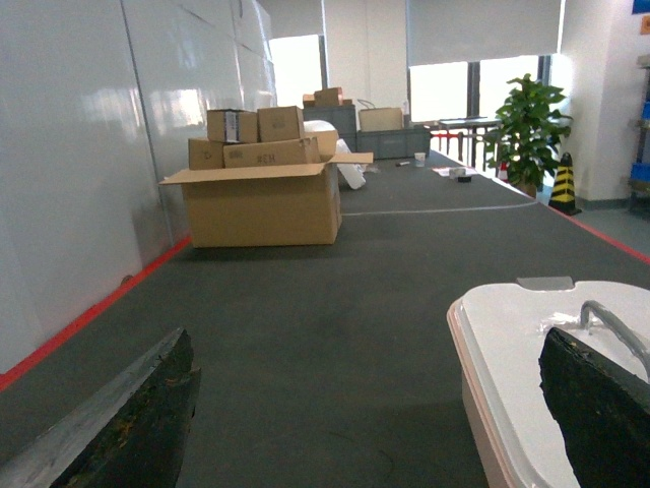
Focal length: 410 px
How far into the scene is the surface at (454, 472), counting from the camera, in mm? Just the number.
455
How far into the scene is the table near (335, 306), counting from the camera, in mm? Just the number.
869
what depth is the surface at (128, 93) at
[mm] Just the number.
1155
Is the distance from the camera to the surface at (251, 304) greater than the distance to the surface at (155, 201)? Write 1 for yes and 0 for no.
0
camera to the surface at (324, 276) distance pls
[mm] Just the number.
1036
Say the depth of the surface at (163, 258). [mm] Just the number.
1263
